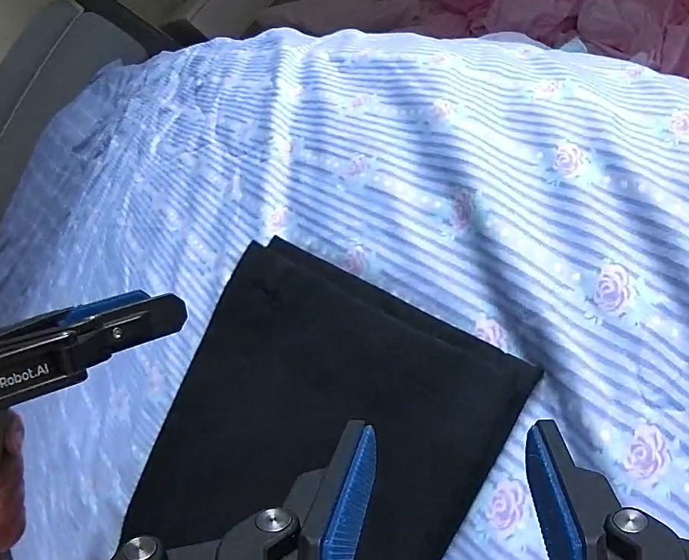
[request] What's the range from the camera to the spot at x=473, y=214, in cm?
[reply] Approximately 21.2 centimeters.
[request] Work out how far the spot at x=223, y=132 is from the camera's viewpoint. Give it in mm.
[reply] The camera is 428 millimeters from the spot at x=223, y=132.
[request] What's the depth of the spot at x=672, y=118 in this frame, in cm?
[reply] I'd estimate 17.5 centimeters.
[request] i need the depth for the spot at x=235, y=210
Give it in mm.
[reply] That's 346 millimeters.
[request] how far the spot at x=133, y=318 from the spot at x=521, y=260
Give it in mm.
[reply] About 174 millimeters, straight-line.
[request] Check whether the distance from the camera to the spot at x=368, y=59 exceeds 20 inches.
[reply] No.
